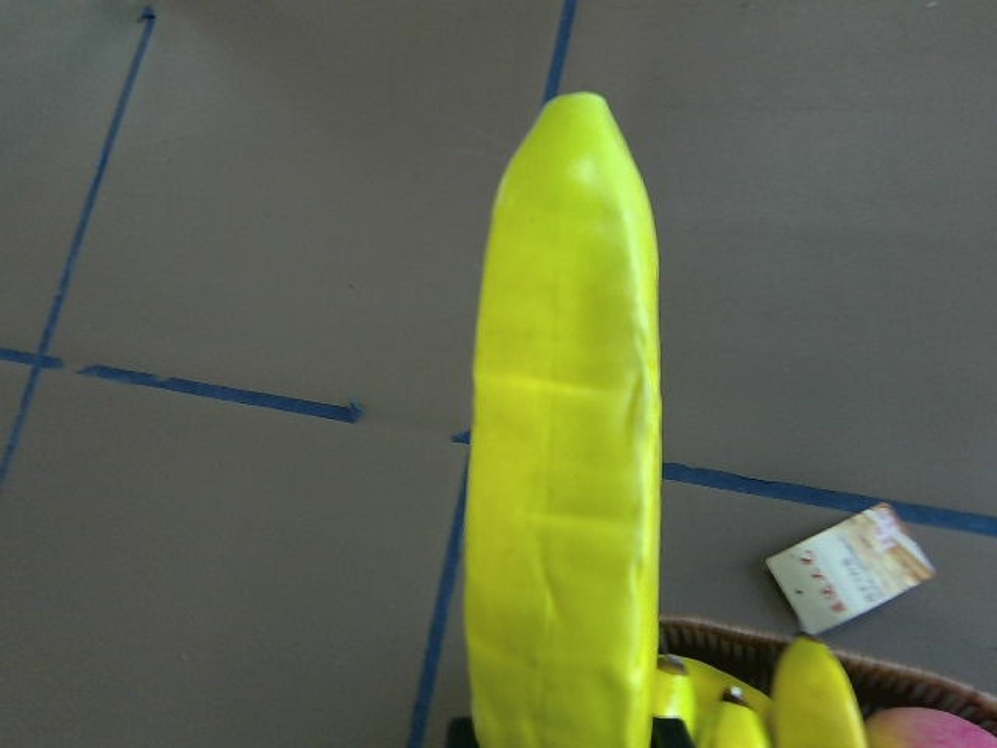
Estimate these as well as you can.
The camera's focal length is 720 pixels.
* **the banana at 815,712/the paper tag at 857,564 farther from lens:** The paper tag.
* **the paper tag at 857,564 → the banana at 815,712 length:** 4 inches.
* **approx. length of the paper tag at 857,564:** 3 inches.
